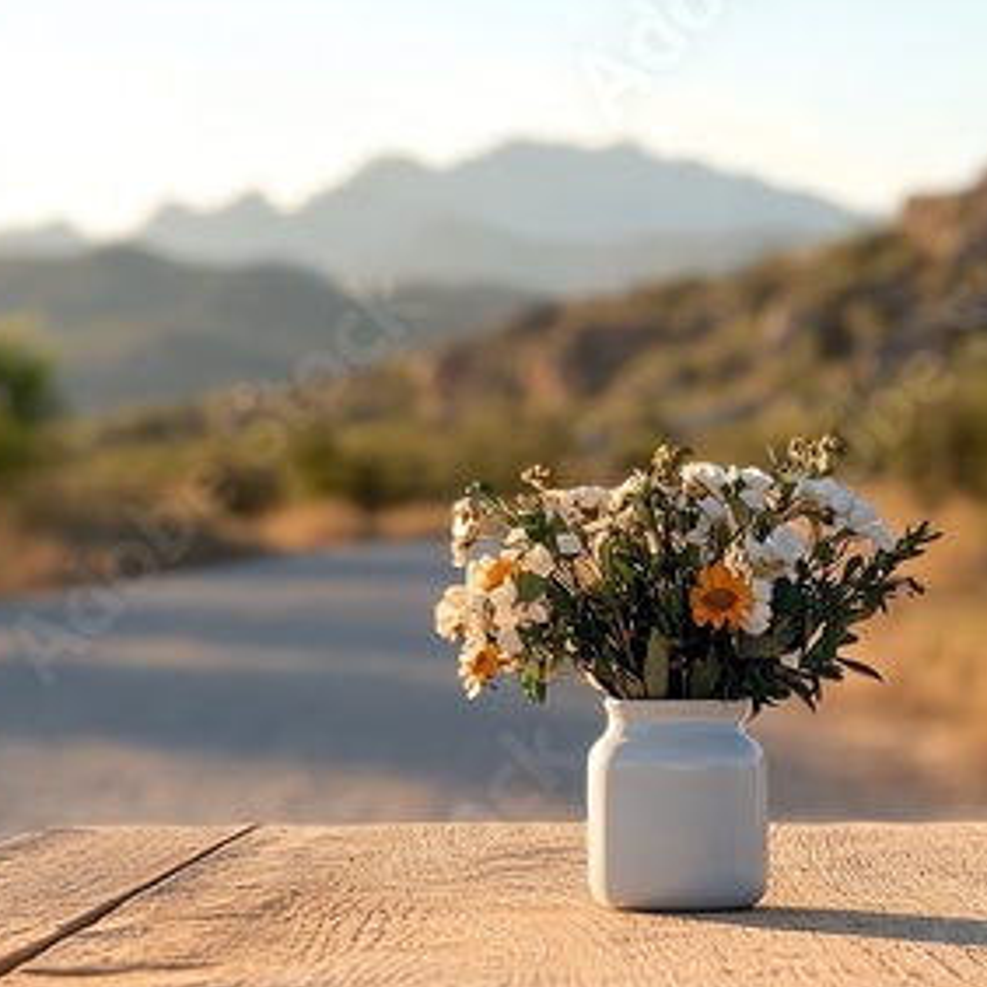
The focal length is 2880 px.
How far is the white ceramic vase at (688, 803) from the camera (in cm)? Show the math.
Opposite edges: (677, 699), (677, 911)
True size ≈ 21.3 cm
Size in the image = 911 - 699 = 212 px
Depth = focal length · true size / size in the image = 2880 · 21.3 / 212 = 289.4 cm
